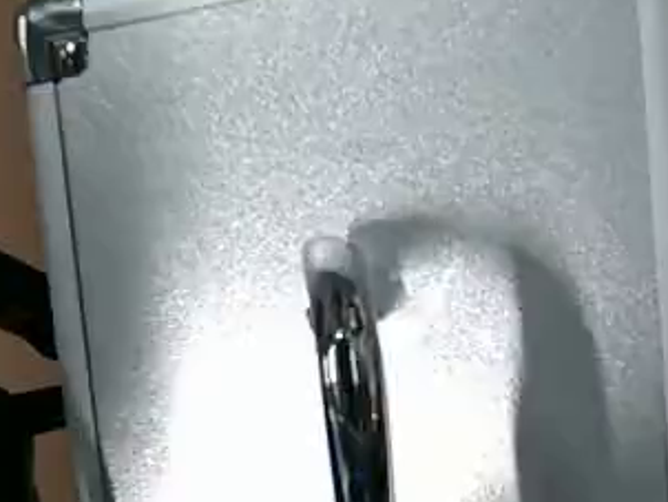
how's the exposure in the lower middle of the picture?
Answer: overexposed, with a bright white glare
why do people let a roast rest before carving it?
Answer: resting helps the meat hold on to its juices when it's cut.
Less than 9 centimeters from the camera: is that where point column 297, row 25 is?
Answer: No.
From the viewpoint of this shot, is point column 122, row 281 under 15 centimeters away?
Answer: No.
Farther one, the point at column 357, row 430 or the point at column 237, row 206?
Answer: The point at column 237, row 206.
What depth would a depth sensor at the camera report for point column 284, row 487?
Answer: 18.7 centimeters.
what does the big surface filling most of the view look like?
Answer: speckled silvery-grey panel with metal edging
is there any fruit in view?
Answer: no, there's no fruit in view.
